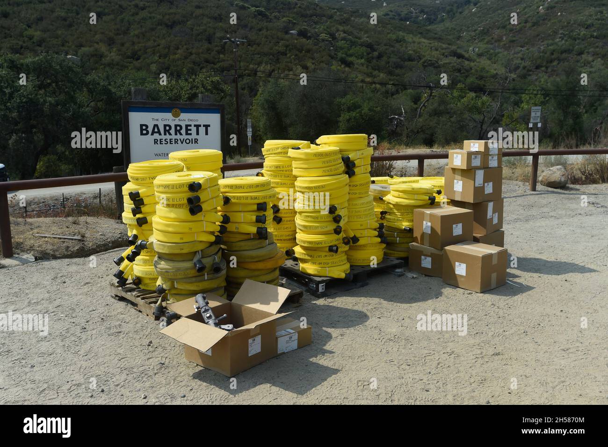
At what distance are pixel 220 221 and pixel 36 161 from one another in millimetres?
26738

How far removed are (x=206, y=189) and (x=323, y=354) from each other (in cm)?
185

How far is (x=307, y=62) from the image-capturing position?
5331cm

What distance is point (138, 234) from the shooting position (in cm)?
555

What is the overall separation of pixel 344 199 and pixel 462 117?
35421 mm

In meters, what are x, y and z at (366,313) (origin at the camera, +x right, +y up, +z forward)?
(0.65, -0.92, 5.35)

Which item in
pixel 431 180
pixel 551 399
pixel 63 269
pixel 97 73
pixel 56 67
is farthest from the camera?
pixel 97 73

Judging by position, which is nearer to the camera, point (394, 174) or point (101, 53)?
point (394, 174)

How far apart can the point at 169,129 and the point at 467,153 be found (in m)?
4.40

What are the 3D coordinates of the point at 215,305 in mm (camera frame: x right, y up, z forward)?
(-777, -722, 4566)

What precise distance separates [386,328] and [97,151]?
29.9 metres

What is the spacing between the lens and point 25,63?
31.3 metres

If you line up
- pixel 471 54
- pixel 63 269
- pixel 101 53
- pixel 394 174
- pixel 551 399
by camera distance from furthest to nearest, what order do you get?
pixel 471 54 > pixel 101 53 > pixel 394 174 > pixel 63 269 > pixel 551 399

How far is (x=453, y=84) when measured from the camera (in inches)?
2120

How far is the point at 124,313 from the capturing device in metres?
5.32

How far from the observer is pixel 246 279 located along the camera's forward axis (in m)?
5.00

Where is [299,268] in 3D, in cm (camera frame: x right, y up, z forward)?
(-5, -55, 629)

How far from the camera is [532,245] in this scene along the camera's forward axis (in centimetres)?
806

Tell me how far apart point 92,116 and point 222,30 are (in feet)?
92.4

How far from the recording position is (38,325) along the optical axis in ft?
16.3

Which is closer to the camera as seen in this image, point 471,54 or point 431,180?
point 431,180

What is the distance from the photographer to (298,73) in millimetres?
50312

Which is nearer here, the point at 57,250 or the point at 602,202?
the point at 57,250
